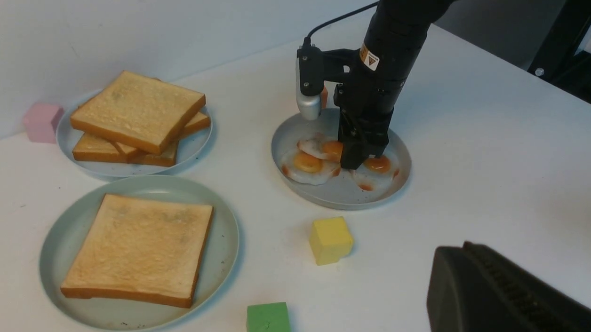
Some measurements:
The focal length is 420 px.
depth offset the spot at (90,269) relative to the spot at (521,280): 28 cm
the spot at (420,224) z distance from camera: 50 cm
camera-nearest of the spot at (443,127) and the spot at (204,181): the spot at (204,181)
measured depth of the spot at (494,158): 61 cm
depth to the spot at (416,87): 72 cm
